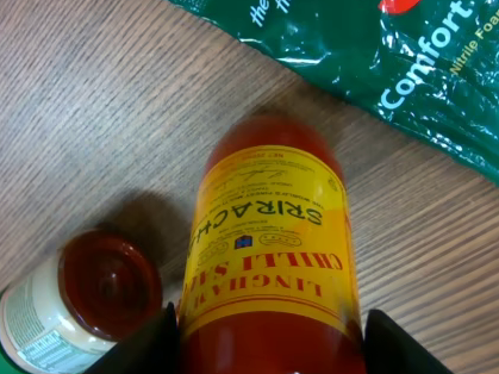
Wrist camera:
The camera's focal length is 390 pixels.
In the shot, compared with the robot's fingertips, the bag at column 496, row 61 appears higher.
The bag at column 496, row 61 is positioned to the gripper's right.
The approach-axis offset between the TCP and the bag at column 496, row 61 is 8.4 centimeters.
